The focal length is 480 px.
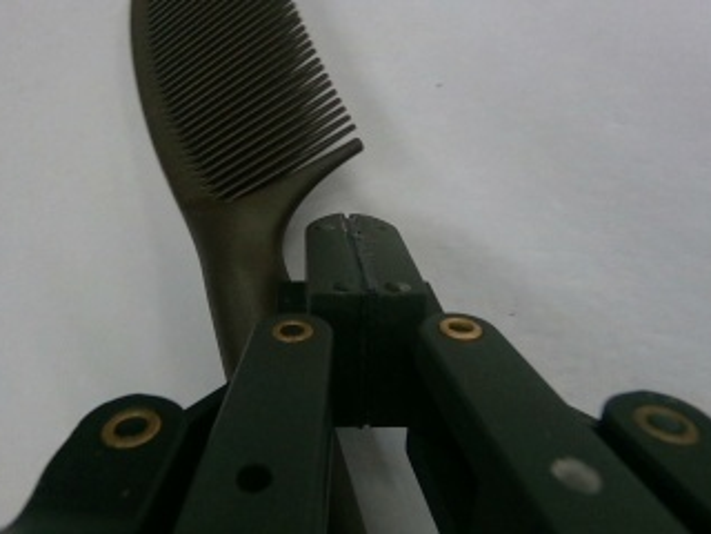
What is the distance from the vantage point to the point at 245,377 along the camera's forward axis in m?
0.062

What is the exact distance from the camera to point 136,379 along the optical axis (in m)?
0.112

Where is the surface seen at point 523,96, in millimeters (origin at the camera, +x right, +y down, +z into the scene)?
(40, -41, 120)

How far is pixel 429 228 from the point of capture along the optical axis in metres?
0.113

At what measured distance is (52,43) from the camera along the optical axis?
0.496 feet

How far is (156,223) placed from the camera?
125mm

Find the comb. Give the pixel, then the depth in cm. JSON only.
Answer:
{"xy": [243, 110], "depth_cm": 10.7}

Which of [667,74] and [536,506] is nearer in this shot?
[536,506]

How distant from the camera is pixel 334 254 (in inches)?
3.52

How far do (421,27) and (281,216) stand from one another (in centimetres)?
7.1

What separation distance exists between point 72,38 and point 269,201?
110mm

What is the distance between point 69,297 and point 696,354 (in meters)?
0.142

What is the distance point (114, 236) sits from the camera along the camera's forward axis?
0.125 metres

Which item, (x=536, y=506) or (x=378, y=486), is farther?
(x=378, y=486)

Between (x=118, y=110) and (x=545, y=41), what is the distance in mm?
119

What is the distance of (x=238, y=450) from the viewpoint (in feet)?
0.164

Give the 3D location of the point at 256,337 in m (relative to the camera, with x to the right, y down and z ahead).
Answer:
(-0.015, 0.010, 0.070)

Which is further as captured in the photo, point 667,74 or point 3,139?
point 3,139
